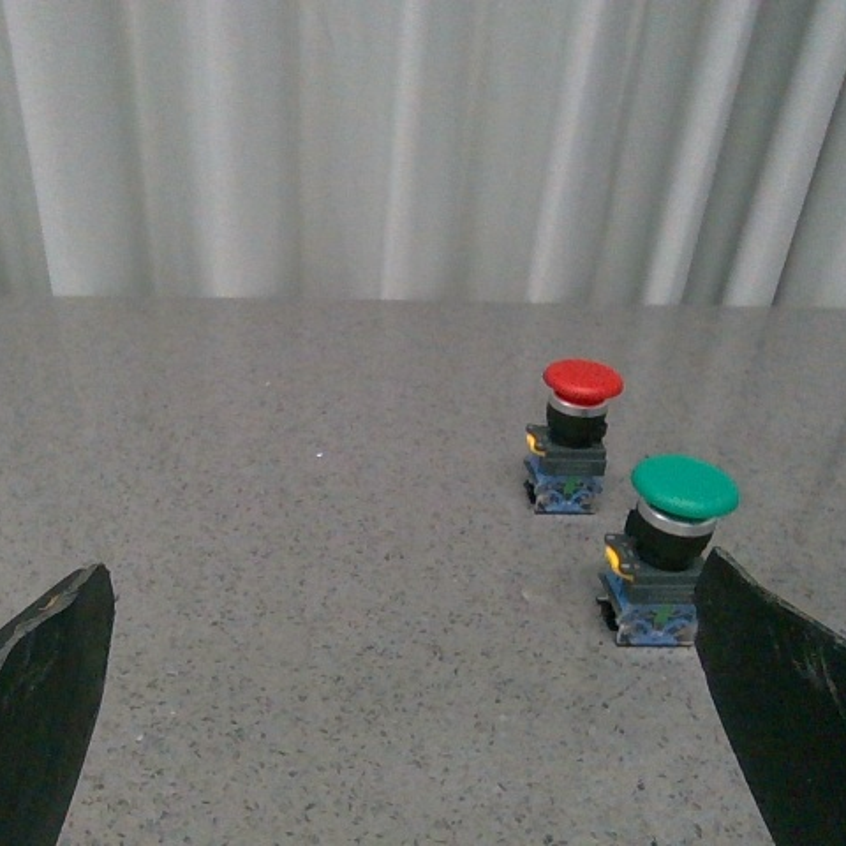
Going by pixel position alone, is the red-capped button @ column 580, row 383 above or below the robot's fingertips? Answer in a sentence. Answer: The red-capped button @ column 580, row 383 appears above the robot's fingertips in the 2D image.
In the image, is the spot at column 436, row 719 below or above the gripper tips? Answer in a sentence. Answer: The spot at column 436, row 719 appears below the gripper tips in the image.
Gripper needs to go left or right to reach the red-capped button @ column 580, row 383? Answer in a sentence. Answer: Horizontally, the red-capped button @ column 580, row 383 is offset from the gripper to the right.
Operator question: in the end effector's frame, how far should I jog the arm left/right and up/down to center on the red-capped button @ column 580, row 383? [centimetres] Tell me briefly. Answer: It's 11.4 cm right and 8.0 cm down.
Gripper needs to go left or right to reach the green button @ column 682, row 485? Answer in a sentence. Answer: Horizontally, the green button @ column 682, row 485 is offset from the gripper to the right.
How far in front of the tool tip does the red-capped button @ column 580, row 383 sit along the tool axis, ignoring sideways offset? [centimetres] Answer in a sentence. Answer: Moving straight along its axis, the tool tip reaches the level of the red-capped button @ column 580, row 383 after 22.9 cm.
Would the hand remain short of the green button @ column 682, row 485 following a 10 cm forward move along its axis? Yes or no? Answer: yes
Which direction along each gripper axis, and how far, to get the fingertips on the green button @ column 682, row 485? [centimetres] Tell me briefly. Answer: Shift 12.7 cm right, 8.1 cm down and 14.3 cm forward.
